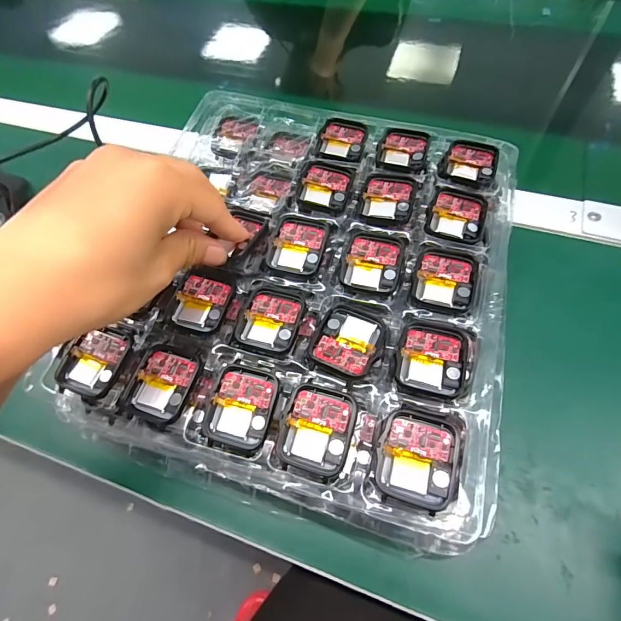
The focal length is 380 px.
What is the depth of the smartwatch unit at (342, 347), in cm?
22.2
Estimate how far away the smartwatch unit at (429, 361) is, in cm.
21.6
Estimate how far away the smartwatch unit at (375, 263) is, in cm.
25.0
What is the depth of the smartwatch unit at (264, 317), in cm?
23.9
